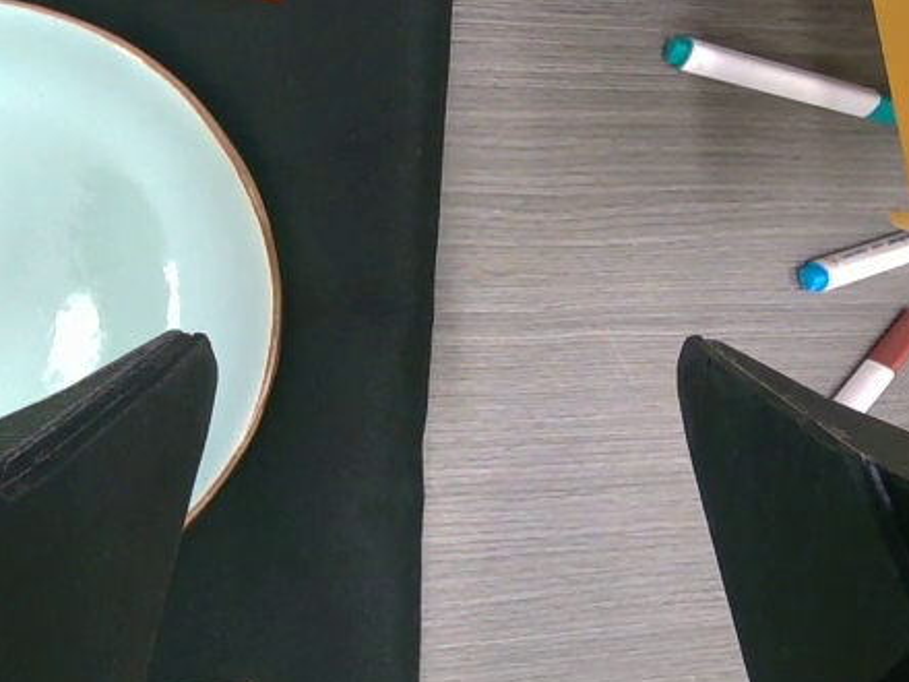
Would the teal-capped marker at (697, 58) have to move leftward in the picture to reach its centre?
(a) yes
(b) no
(a)
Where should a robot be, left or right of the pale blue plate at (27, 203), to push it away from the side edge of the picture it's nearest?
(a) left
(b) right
(a)
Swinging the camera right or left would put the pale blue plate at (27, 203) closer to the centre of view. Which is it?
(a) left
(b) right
(a)
